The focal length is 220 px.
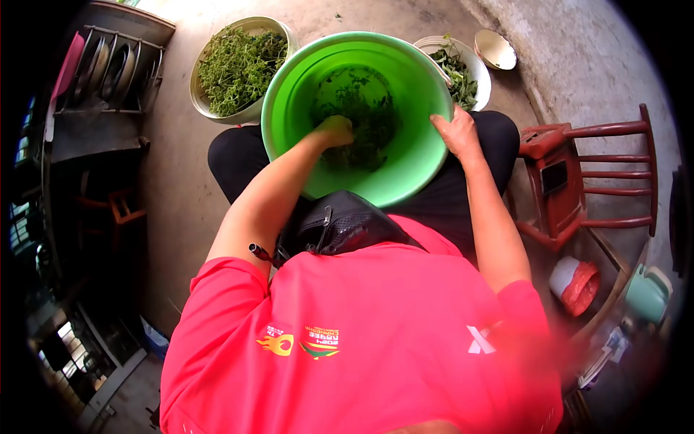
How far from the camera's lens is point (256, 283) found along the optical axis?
0.20 m

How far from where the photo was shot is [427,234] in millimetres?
367

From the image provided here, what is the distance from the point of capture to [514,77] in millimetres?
573

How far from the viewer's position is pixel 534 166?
0.48 m

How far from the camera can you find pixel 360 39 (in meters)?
0.26

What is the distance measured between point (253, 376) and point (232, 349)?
28 millimetres

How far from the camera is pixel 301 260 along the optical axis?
0.787 ft

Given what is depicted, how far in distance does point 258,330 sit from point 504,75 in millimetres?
1077

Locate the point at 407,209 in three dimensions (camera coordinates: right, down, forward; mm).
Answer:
(112, -23, 417)

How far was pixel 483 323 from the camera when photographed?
179mm

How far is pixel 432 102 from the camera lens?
0.36 m

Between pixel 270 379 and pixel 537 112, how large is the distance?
1155mm

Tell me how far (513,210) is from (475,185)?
584 mm

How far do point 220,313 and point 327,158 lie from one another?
0.44 metres

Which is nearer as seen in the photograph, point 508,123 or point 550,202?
point 508,123

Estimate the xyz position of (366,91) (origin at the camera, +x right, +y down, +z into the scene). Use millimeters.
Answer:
(50, -371, 558)

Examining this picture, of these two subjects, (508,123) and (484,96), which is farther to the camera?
(484,96)

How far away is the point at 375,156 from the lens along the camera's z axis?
53.0 centimetres

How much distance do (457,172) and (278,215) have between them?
1.158 ft

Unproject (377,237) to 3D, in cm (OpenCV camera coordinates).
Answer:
(4.0, 2.3, 31.7)
